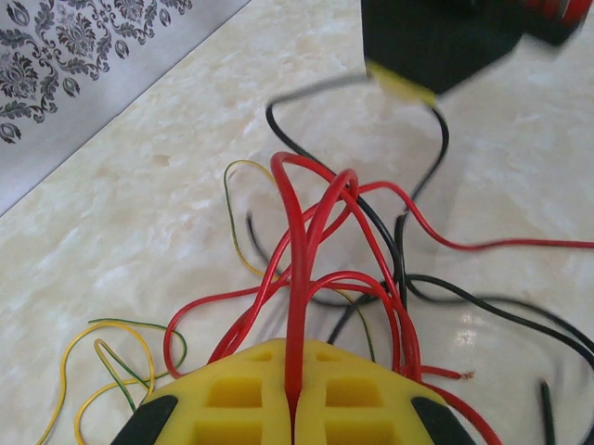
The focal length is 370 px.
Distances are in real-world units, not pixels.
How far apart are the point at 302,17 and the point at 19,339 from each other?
38.8 centimetres

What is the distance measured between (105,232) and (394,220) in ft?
0.625

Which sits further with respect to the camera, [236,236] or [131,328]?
[236,236]

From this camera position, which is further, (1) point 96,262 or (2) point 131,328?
(1) point 96,262

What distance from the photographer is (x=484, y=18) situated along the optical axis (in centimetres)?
10.3

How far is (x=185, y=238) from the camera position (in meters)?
0.233

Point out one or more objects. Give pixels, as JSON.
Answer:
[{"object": "red cable", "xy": [295, 269]}]

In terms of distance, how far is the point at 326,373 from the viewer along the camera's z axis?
0.073 meters

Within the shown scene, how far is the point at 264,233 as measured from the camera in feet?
0.747

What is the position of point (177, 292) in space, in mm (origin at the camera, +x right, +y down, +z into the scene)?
(-65, 39, 210)

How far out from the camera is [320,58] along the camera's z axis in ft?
1.115

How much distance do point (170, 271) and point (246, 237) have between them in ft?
0.164

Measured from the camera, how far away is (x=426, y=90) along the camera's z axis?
0.148 meters

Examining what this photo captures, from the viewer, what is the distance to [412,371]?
0.160 m

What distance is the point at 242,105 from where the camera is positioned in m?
0.313

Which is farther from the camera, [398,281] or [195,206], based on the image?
[195,206]

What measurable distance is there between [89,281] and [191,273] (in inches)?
2.60

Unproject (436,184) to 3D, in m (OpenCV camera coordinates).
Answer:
(0.093, -0.026, 0.231)
